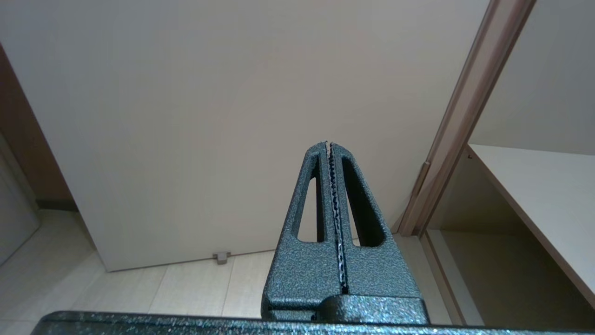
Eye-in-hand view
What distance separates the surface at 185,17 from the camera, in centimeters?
About 53.3 cm.

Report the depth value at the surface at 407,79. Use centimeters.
Depth: 68.5 cm.

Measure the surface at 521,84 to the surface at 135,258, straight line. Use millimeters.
They're about 1086 mm apart.

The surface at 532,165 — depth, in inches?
29.4 in from the camera.

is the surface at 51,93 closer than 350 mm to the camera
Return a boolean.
false

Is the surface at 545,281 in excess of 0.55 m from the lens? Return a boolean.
true

